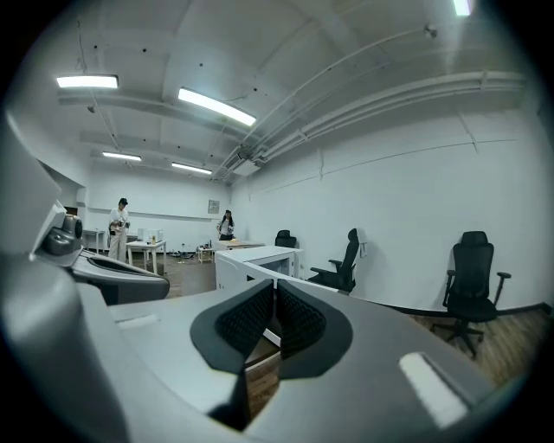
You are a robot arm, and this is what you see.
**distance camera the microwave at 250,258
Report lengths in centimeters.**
About 56.1cm.

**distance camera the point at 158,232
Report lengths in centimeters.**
About 211.2cm.

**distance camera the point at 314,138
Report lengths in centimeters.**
About 244.1cm.

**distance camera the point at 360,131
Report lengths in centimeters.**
About 174.3cm.

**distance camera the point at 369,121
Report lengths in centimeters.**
About 161.8cm.

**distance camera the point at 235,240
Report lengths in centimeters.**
About 354.6cm.

